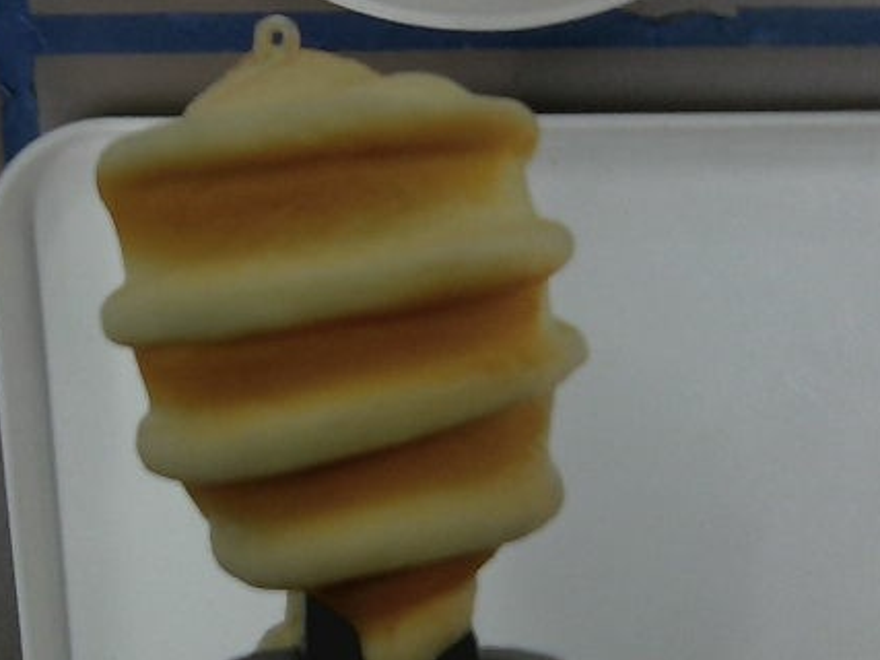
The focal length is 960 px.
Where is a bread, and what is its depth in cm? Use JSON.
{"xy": [345, 335], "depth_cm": 11.3}
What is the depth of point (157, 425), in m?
0.120
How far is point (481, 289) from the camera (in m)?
0.115
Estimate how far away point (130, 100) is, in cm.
24.9
